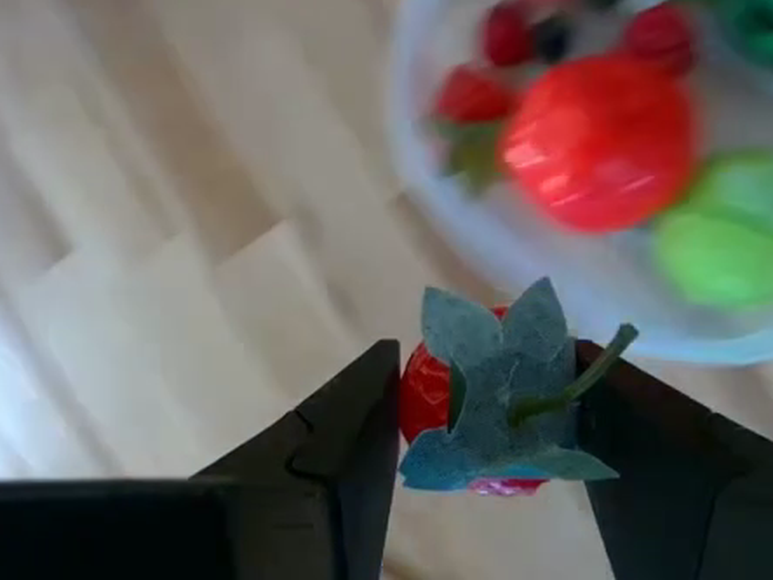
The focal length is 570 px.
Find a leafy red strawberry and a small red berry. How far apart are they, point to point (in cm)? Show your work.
Leafy red strawberry: pixel (476, 100), depth ≈ 19.4 cm
Small red berry: pixel (505, 28), depth ≈ 19.5 cm
Offset across the image ≈ 2.7 cm
Depth offset = 19.5 - 19.4 = 0.1 cm
Total distance = √(offset across the image² + depth offset²) = √(2.7² + 0.1²) = 2.7 cm
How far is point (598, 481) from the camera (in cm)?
8.8
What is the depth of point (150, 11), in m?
0.24
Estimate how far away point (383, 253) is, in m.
0.24
